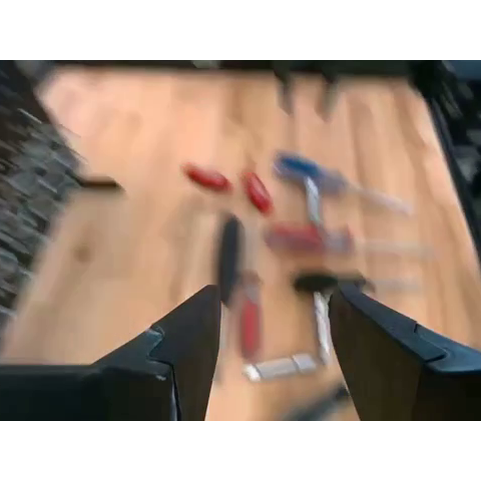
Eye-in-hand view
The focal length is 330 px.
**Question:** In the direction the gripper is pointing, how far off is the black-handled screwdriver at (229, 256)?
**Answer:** 25.6 centimetres

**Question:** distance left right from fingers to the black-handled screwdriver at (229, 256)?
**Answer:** Left by 2.8 centimetres

